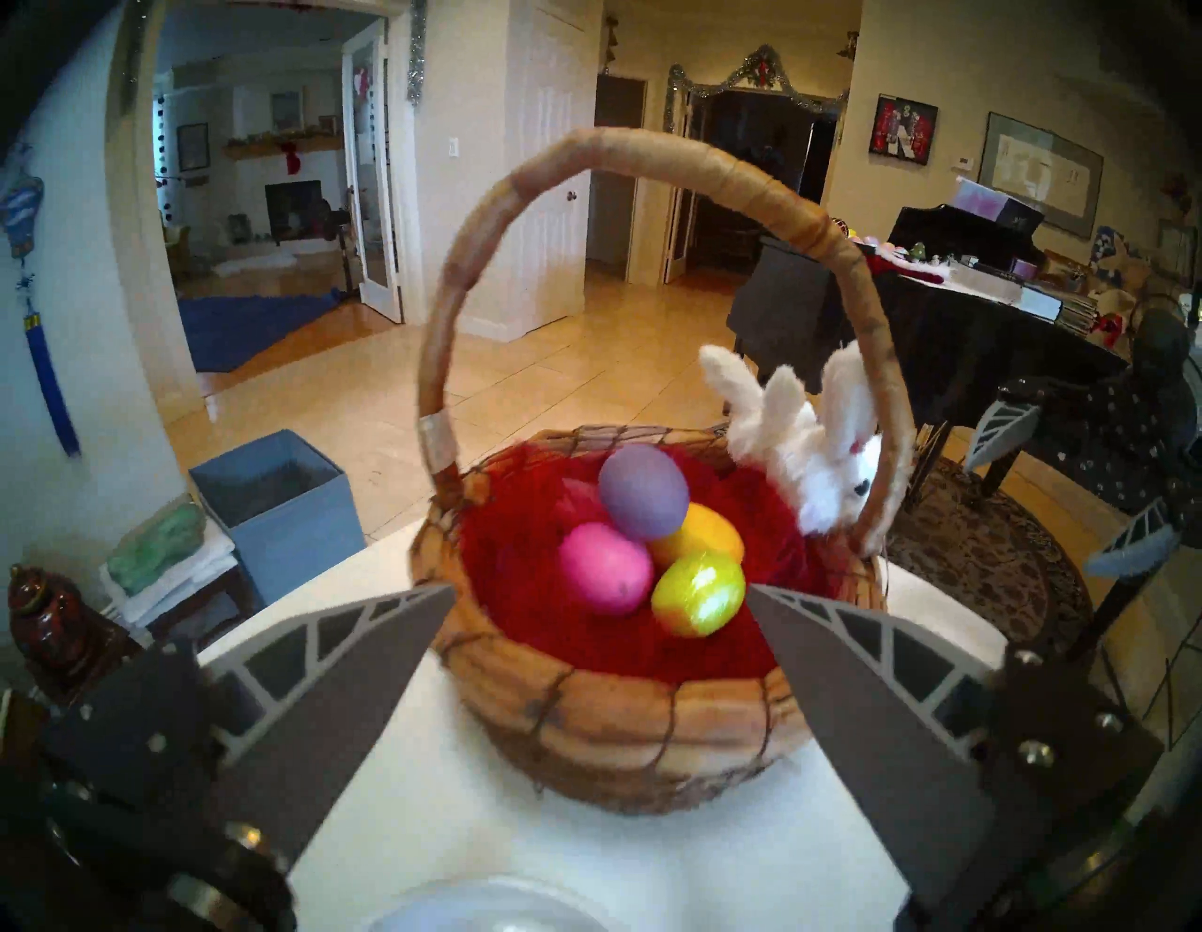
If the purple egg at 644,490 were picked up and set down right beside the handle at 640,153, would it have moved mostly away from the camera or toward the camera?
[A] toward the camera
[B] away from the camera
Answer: A
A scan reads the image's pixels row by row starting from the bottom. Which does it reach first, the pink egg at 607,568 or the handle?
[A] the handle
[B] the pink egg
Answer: B
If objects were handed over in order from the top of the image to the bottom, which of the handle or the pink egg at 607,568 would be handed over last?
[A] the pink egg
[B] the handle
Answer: A
